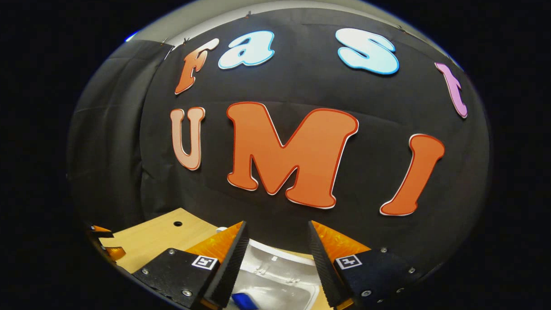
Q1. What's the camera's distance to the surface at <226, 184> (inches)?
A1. 19.0 in, roughly.

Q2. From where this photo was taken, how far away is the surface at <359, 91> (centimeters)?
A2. 27.6 cm from the camera.

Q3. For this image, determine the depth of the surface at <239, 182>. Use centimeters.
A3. Estimated at 45.0 cm.

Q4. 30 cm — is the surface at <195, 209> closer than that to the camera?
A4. no

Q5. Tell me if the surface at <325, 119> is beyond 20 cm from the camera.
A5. yes

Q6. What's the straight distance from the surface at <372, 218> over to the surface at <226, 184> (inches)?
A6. My estimate is 19.8 in.

